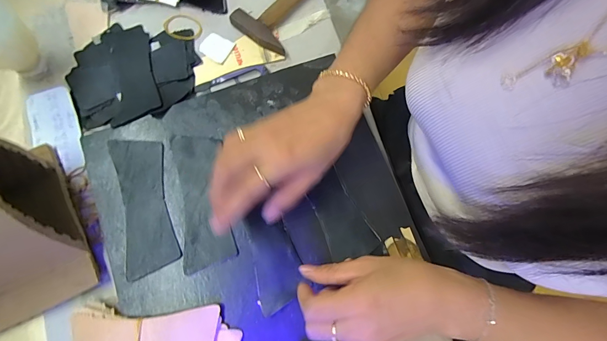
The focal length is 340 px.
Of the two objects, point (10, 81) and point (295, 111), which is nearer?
point (295, 111)

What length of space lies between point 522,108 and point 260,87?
0.27 metres

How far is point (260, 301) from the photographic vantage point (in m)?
0.34

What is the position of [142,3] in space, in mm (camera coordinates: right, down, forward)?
(-206, -215, 439)

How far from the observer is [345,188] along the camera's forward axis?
37.1cm

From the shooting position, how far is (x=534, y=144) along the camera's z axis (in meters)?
0.20

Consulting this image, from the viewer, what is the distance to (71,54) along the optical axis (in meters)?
0.42

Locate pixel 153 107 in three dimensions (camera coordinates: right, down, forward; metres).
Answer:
(-0.167, -0.070, 0.381)

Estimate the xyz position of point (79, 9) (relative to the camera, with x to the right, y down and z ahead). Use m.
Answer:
(-0.285, -0.205, 0.436)

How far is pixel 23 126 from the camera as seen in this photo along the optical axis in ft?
1.29

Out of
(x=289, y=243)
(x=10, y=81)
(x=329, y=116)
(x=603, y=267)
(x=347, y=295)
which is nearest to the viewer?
(x=603, y=267)

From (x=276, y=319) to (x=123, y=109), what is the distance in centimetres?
28.6

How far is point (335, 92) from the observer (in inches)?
12.15

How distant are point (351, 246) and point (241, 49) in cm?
27.6

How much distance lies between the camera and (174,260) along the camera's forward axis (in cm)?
34.2

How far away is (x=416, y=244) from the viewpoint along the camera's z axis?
0.36 meters

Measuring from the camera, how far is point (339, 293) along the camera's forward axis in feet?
0.85

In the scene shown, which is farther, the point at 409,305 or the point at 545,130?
the point at 409,305

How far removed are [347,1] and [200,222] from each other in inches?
19.45

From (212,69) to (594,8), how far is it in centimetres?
36.3

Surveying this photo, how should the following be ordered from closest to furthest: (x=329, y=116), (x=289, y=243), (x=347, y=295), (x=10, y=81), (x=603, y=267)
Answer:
(x=603, y=267), (x=347, y=295), (x=329, y=116), (x=289, y=243), (x=10, y=81)

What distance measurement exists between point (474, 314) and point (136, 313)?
0.30 metres

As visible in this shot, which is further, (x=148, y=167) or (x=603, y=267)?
(x=148, y=167)
